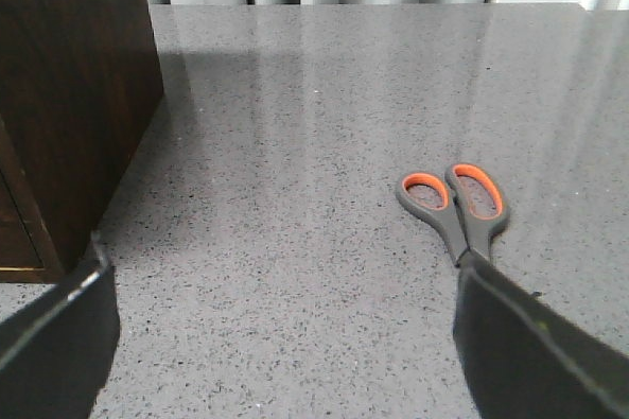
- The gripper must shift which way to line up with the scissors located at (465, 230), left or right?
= right
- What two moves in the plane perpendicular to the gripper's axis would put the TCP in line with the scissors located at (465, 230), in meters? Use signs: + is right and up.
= (0.122, -0.108)
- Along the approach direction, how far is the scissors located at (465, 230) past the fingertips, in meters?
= 0.221
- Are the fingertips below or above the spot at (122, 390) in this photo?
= above
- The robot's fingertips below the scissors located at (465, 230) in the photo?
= yes
